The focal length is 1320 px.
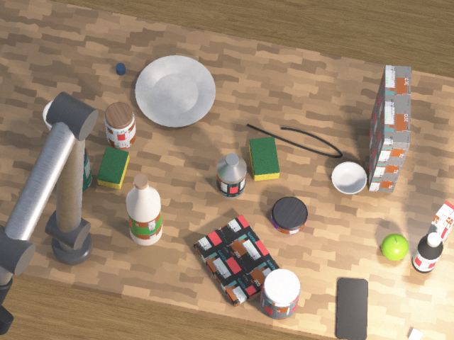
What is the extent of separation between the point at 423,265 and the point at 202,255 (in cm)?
50.9

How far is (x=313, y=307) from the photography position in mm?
3023

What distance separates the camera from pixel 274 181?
3.15 metres

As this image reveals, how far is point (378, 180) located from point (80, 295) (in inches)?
43.81

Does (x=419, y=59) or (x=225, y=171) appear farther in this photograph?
(x=419, y=59)

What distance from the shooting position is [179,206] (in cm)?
311.5

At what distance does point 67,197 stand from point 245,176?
465 millimetres

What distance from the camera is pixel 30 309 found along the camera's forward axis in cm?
378.2

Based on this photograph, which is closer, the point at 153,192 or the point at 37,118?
the point at 153,192

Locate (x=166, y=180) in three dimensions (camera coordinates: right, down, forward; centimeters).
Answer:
(-14.5, 2.5, 314.1)

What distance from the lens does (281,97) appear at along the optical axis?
127.40 inches

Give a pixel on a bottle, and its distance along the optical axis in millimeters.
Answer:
[231,176], 3016 millimeters

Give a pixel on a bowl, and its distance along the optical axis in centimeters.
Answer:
[349, 178], 314.9 centimeters

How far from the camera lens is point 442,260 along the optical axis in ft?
10.09

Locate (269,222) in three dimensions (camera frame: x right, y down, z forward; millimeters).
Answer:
(100, 125, 3103)

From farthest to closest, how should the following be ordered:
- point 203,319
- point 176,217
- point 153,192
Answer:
point 203,319 > point 176,217 > point 153,192

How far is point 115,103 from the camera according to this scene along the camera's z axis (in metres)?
3.08

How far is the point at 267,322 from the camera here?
300.6cm

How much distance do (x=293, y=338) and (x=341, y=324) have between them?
0.78 meters
